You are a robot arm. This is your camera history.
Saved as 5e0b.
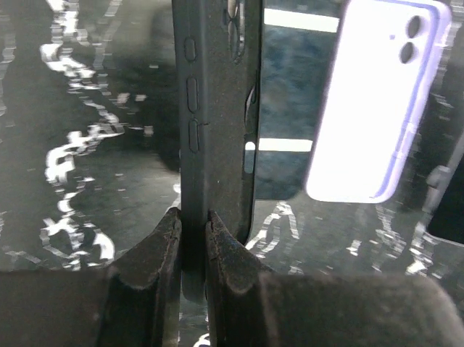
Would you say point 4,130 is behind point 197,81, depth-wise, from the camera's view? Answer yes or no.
Yes.

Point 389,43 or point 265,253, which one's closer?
point 389,43

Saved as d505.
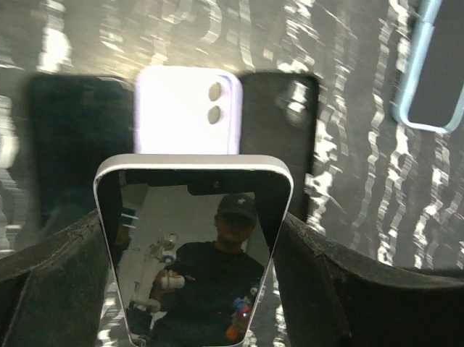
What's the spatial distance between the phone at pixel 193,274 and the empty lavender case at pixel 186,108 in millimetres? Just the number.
135

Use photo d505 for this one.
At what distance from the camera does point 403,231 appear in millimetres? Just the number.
372

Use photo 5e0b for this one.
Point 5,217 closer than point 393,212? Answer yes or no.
Yes.

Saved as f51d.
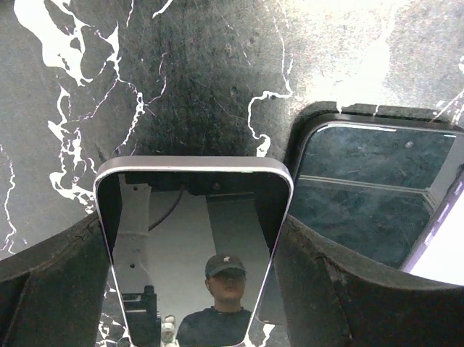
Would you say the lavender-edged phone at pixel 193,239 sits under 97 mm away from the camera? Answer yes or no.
No.

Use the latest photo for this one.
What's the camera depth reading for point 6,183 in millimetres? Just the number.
151

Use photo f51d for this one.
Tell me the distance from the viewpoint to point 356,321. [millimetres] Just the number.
70

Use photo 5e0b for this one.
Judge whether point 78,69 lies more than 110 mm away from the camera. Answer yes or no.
Yes.

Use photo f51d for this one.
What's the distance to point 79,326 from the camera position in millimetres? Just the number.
95

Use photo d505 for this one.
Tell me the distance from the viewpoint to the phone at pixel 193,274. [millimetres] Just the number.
141

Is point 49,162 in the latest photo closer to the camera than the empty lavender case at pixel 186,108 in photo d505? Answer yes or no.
Yes.

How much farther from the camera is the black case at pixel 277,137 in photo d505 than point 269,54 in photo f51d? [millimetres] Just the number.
150

